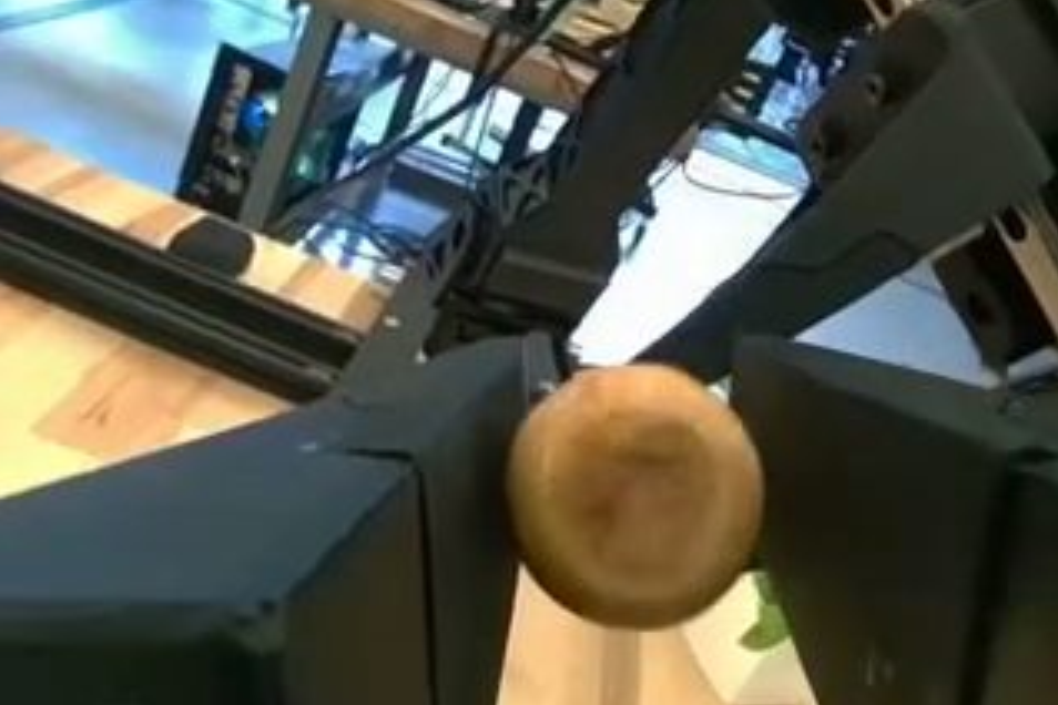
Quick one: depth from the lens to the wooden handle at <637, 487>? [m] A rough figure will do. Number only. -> 0.08
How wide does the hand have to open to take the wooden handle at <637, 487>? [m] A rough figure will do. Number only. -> 0.02
